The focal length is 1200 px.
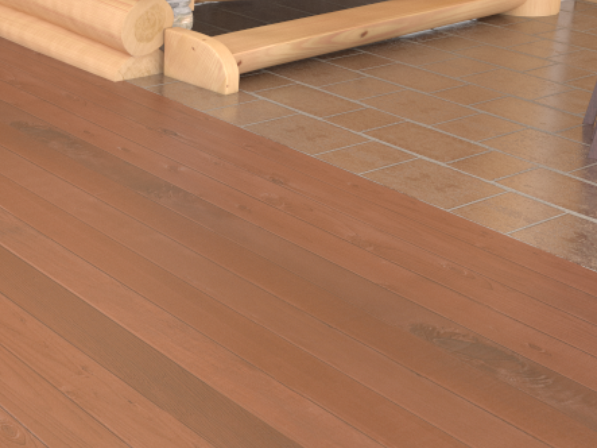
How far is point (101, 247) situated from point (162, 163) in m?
0.99

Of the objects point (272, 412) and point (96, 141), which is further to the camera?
point (96, 141)

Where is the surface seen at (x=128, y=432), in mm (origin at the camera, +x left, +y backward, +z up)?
(484, -3381, -596)

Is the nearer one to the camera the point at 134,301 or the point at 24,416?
the point at 24,416

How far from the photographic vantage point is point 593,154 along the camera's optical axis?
588 centimetres

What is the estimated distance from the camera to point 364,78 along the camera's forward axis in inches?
274

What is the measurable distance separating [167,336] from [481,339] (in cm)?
105

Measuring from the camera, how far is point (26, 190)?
198 inches

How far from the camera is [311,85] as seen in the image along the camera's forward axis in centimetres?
678

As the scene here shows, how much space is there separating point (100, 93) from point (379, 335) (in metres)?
2.92

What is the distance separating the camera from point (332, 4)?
28.7ft

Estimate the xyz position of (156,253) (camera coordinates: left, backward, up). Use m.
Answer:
(0.54, -4.54, -0.11)

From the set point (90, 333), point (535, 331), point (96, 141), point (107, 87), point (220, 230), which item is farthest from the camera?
point (107, 87)

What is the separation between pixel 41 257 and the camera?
443 cm

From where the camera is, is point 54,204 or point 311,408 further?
point 54,204

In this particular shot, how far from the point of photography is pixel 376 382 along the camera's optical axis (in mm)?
3764

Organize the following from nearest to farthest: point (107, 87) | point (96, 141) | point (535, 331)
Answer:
point (535, 331) → point (96, 141) → point (107, 87)

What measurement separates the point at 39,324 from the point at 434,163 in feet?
7.81

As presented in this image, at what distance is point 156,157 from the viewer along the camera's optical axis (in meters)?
5.53

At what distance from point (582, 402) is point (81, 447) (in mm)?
1530

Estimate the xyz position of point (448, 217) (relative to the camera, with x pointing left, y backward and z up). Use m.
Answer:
(-0.61, -5.07, 0.02)

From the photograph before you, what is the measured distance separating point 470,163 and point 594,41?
279 cm

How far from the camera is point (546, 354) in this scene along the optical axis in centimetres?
402
